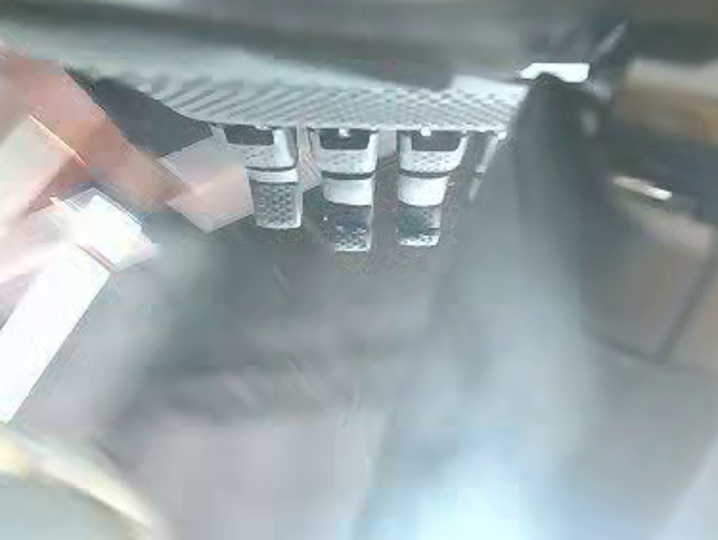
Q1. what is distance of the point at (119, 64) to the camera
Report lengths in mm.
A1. Around 73 millimetres

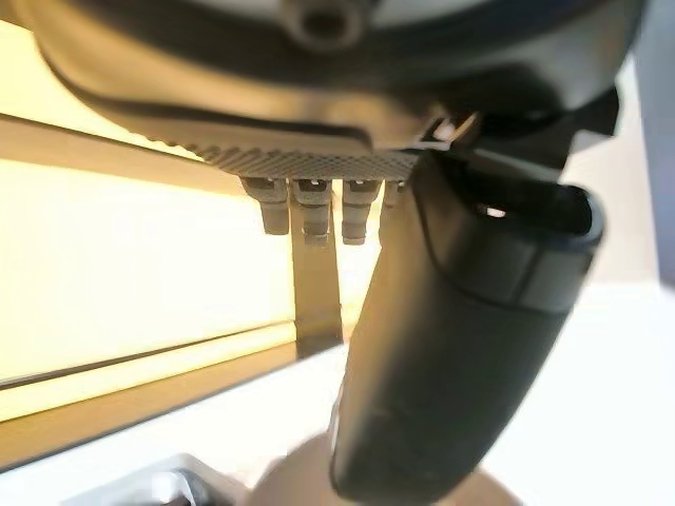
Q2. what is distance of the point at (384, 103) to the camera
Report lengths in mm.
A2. Around 51 millimetres

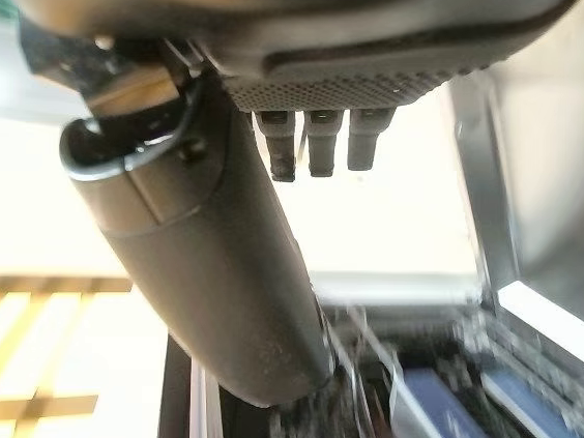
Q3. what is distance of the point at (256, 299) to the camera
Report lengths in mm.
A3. Around 74 millimetres

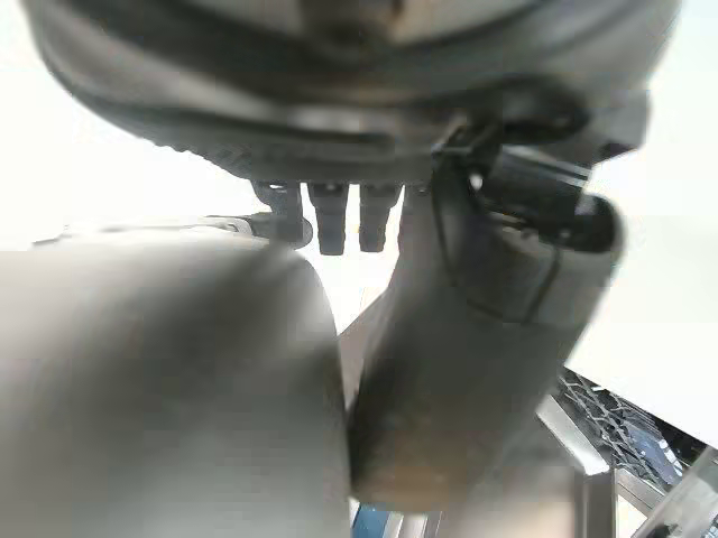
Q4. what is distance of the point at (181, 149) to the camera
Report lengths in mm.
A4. Around 70 millimetres

